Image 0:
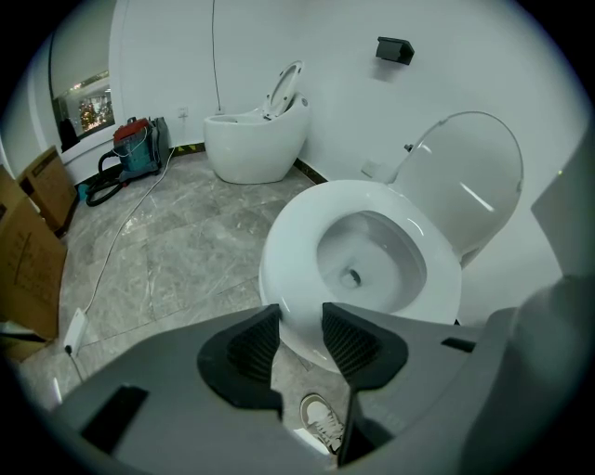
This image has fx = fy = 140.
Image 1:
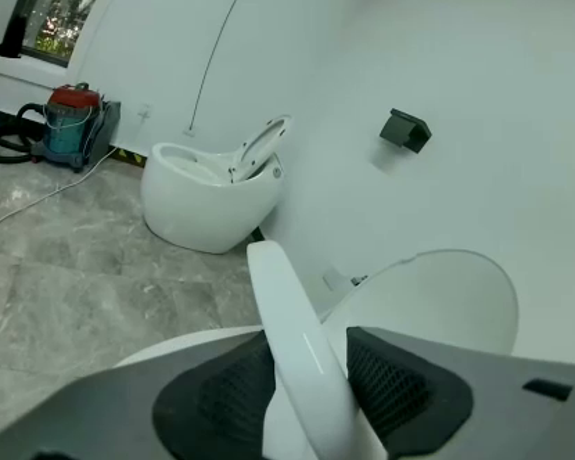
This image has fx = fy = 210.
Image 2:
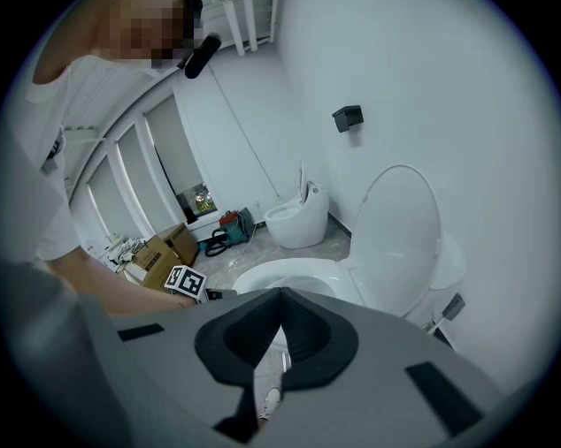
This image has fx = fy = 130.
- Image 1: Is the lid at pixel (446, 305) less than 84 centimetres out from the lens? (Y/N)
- Y
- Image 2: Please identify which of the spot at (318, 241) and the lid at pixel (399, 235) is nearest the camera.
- The lid at pixel (399, 235)
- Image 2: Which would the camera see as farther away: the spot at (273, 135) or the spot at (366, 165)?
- The spot at (273, 135)
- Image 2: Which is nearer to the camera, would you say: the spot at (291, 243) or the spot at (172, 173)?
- The spot at (291, 243)
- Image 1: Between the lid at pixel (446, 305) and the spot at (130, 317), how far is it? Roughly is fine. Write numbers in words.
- Ninety-four centimetres
